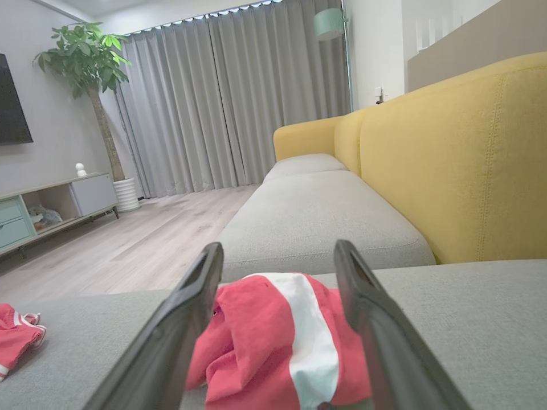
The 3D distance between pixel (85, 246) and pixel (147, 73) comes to 2.5 meters.
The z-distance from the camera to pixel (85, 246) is 2.2 meters.
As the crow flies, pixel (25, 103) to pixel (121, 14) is 1.7 meters.
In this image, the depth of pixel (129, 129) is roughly 3.8 meters.
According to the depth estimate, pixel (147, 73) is 3.6 meters from the camera.
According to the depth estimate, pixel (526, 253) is 0.5 meters from the camera.
